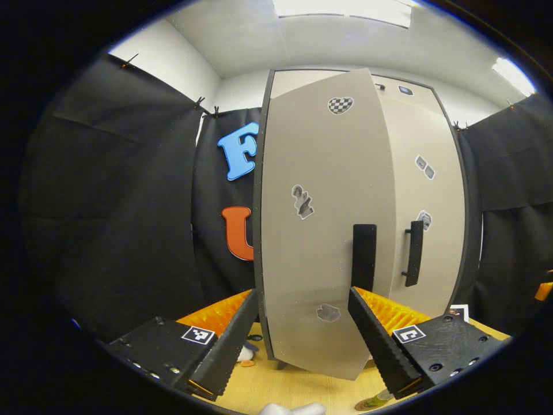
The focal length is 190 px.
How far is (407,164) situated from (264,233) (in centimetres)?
29.7

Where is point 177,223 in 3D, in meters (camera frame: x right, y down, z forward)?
(-0.499, 0.087, 0.828)

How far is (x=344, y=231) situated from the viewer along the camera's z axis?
0.266 meters

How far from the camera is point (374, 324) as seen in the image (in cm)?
7.7

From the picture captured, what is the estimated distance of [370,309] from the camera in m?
0.096

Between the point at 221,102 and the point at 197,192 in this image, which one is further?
the point at 221,102

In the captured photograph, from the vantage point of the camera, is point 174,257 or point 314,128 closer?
point 314,128

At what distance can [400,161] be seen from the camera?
235 millimetres

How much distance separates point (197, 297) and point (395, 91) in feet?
4.333

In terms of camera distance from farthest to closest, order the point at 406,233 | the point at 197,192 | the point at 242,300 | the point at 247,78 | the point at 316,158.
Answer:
1. the point at 247,78
2. the point at 197,192
3. the point at 316,158
4. the point at 406,233
5. the point at 242,300

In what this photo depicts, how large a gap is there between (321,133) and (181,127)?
2.821 ft

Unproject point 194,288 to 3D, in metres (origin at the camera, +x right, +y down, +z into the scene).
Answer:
(-0.469, 0.497, 0.861)

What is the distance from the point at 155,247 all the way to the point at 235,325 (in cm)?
79.4

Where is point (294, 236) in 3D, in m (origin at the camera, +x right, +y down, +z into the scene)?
(0.030, 0.058, 0.318)

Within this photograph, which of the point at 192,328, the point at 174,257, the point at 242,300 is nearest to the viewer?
the point at 192,328

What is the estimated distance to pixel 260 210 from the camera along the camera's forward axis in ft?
1.189

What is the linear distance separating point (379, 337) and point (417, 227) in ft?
0.698

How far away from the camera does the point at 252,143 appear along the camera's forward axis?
0.969 meters

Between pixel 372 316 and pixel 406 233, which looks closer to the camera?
pixel 372 316

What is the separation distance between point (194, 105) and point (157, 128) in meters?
0.352

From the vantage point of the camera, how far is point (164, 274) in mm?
694

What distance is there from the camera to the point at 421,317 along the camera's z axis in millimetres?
66

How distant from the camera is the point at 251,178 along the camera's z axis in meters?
0.980
